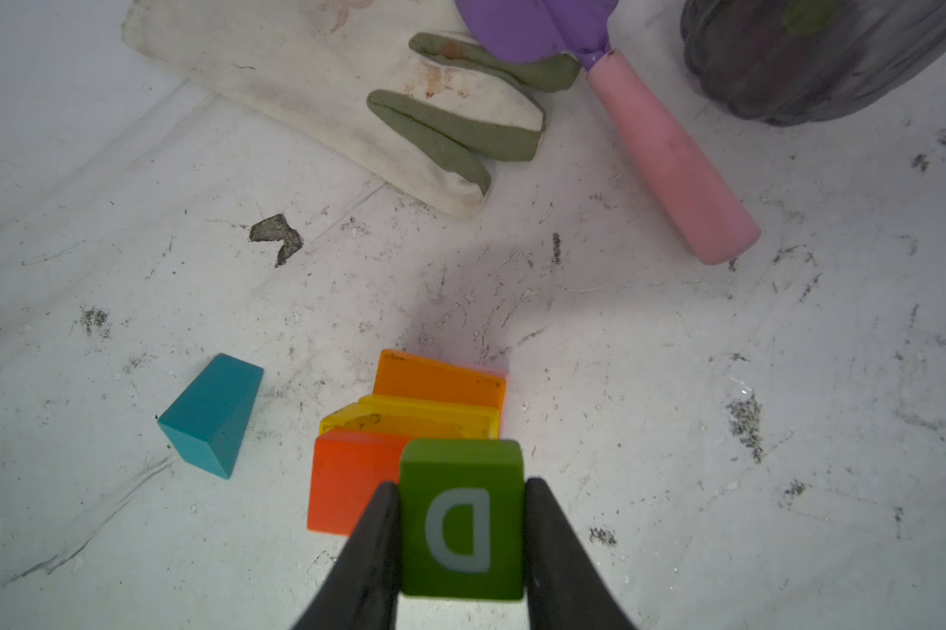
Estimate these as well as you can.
- what correction lines the end effector up with the pink handle located at (x=720, y=230)? horizontal and vertical
Give it in cm. No need to be exact.
= right: 12, then up: 3
- how far do I still have to push forward to be even with the pink handle located at (x=720, y=230)
Give it in cm. No need to be exact. Digits only.
= 9
- What distance is the green block located at (x=462, y=477) from the camera at in cm? No need to be exact. Digits only.
= 8
